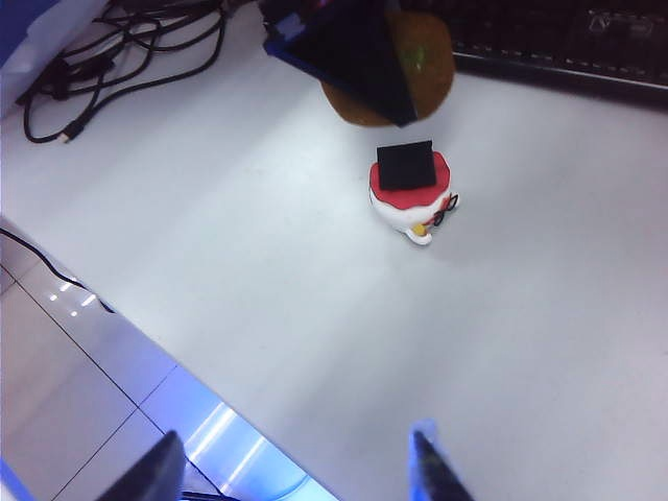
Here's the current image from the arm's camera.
For the jaws to reach the kiwi at (430,63), they need to travel 0.050 m to the right, 0.037 m up and 0.190 m forward.
Moving straight along its axis, the tool tip reaches the level of the doll at (409,194) after 0.209 m.
The lateral correction needed for the doll at (409,194) is to the right.
